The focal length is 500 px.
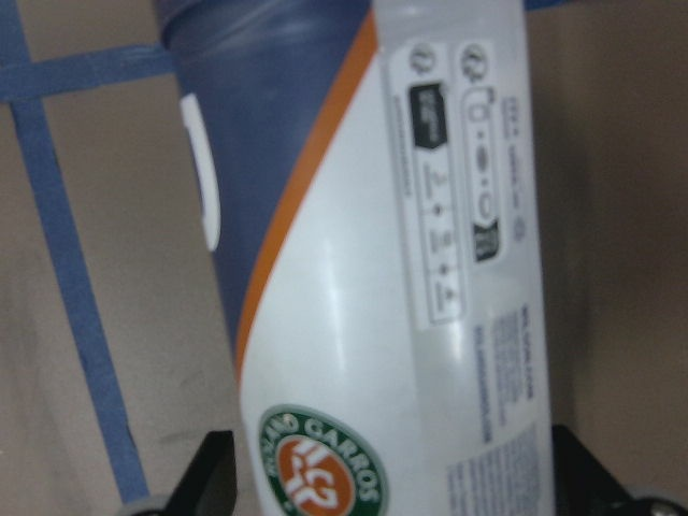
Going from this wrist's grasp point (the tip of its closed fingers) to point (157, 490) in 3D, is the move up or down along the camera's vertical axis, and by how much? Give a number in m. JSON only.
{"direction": "down", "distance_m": 0.024}

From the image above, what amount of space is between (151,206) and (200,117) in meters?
0.076

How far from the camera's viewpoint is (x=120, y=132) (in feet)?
0.502

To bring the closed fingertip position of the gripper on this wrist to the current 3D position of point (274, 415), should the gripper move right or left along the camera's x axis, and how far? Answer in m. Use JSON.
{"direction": "left", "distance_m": 0.026}

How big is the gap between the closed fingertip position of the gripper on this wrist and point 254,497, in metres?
0.055

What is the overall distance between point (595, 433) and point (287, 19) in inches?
6.77

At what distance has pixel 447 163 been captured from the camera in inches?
3.24

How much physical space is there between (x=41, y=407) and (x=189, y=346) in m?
0.056

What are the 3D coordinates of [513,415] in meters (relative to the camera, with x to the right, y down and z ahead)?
(0.032, 0.030, 0.096)

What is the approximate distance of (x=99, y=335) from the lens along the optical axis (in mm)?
165

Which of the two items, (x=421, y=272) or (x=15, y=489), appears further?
(x=15, y=489)

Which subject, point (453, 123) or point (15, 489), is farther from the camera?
point (15, 489)

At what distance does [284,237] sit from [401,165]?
0.023m

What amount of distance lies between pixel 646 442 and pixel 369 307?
0.152m

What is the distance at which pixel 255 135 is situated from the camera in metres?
0.084

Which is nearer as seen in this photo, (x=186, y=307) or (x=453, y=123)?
(x=453, y=123)

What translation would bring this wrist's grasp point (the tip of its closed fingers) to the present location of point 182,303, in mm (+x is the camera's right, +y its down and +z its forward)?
(-66, -43, 3)

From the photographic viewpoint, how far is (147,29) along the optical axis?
0.485 feet

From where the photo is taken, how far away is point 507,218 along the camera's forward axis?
0.089m

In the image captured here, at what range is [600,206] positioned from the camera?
0.533 feet

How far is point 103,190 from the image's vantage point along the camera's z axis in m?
0.156

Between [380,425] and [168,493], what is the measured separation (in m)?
0.119

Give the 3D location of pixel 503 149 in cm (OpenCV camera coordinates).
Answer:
(2.8, -1.9, 8.7)

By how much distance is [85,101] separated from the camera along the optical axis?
0.495 ft

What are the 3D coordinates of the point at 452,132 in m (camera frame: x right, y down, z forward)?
(0.017, -0.021, 0.082)
